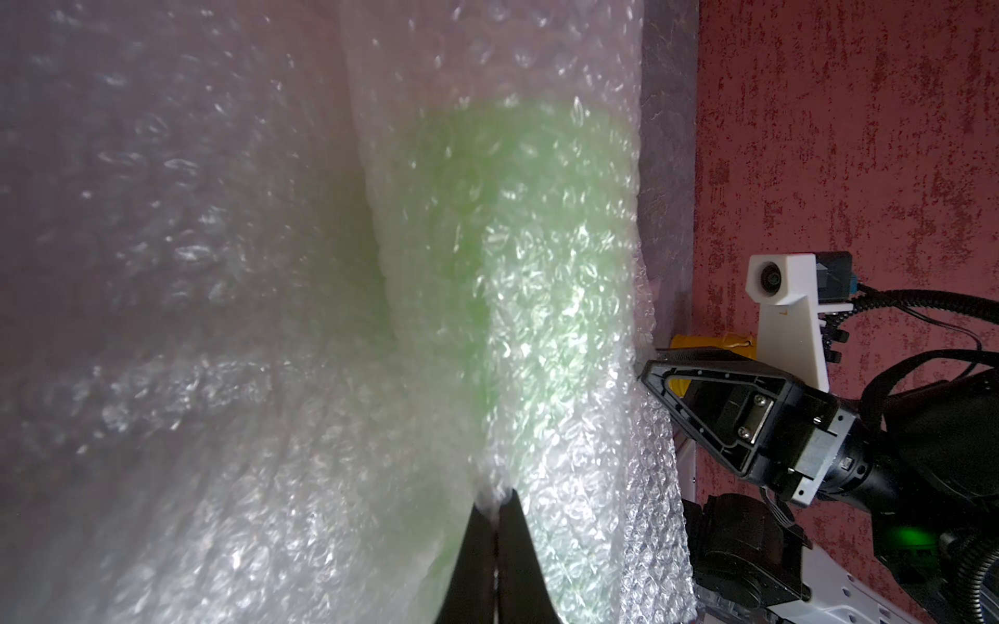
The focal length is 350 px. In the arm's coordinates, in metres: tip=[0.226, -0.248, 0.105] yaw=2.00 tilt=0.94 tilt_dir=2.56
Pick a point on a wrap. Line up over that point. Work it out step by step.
Wrap: at (496, 494)
Where the gripper would land: (364, 440)
Gap right in the picture ≈ -0.008 m (measured in the arm's xy plane; from this camera angle, the point appears right of the landing spot)
Gap up in the picture ≈ 0.009 m (measured in the arm's xy plane; from this camera angle, the point appears below the landing spot)
Picture right, in the arm's axes = (cos(yaw), sin(yaw)) = (cos(2.00), sin(2.00)) = (-0.416, 0.909)
Picture up, in the arm's axes = (-sin(yaw), cos(yaw)) = (-0.909, -0.416)
Move = gap right · picture right + gap up · picture up = -0.008 · (-0.416, 0.909) + 0.009 · (-0.909, -0.416) = (-0.005, -0.011) m
Target = tip + move = (0.226, -0.248) + (-0.005, -0.011) = (0.221, -0.259) m
Distance to move = √((-0.005)² + (-0.011)²) = 0.012 m
Lined up before the move (within 0.02 m)? 0.012 < 0.02, so yes
